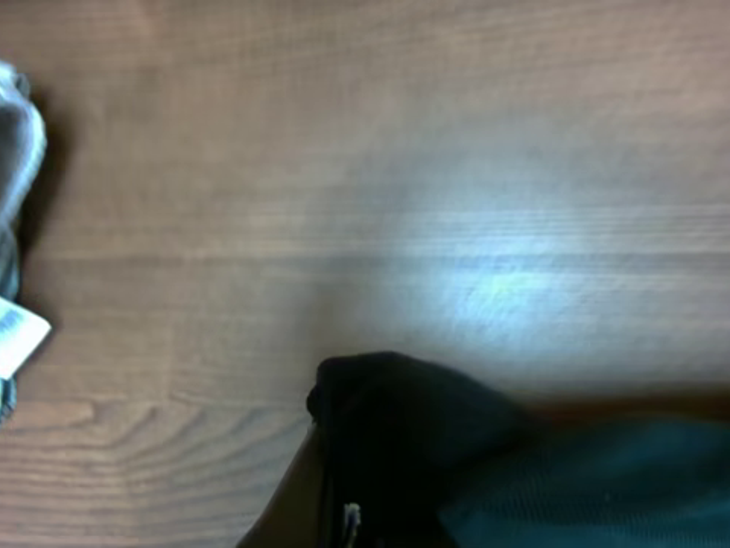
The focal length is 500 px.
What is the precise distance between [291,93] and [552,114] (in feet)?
0.512

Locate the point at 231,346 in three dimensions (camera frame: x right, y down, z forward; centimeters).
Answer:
(-7.9, 4.3, 29.1)

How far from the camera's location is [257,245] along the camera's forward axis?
0.295m

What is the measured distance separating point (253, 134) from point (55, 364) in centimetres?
18.5

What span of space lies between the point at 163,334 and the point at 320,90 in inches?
6.87

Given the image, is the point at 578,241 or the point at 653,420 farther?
the point at 578,241

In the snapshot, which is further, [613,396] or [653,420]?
[613,396]

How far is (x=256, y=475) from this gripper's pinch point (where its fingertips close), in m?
0.216

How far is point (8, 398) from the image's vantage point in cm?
29.2

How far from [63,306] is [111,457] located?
9.6 centimetres

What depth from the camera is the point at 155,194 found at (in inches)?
11.84

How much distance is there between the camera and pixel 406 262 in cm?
28.9

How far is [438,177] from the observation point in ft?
0.955

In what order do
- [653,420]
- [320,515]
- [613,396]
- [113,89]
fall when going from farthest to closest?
[113,89] → [613,396] → [653,420] → [320,515]

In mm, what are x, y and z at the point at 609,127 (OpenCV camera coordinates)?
(142, -85, 287)

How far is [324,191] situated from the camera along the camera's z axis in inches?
11.60

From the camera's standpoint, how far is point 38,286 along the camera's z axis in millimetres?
301

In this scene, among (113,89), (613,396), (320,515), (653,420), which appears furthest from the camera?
(113,89)

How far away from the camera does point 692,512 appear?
0.764 ft

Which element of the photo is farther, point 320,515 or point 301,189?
point 301,189

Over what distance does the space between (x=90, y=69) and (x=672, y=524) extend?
0.413 m

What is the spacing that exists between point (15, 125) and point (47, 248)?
0.264 feet

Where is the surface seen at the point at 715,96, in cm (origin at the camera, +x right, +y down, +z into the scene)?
(20.2, -10.2, 28.5)

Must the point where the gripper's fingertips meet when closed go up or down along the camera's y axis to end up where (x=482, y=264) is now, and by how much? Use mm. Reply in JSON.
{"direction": "up", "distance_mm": 40}

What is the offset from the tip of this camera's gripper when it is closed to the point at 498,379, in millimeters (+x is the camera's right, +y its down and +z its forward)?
(77, 26, 186)

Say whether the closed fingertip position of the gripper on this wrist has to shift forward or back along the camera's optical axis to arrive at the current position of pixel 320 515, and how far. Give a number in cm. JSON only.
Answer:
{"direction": "back", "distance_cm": 3.3}

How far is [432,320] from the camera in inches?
11.24
